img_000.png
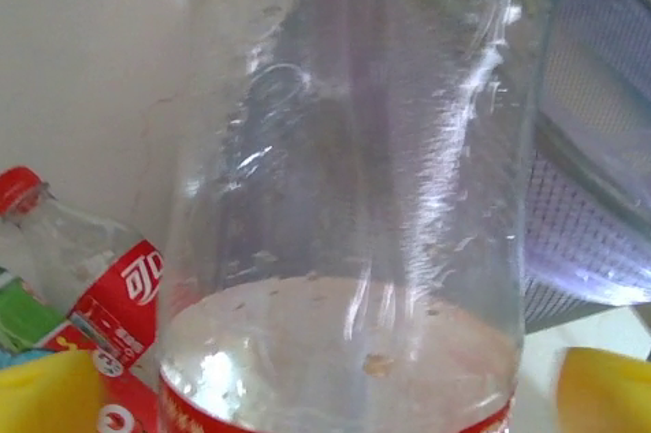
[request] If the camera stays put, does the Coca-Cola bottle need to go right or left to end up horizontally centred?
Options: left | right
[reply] right
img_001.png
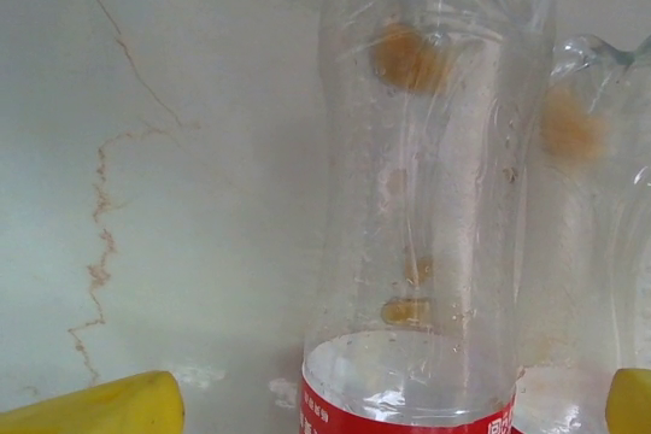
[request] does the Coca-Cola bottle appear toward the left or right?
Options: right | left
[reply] right
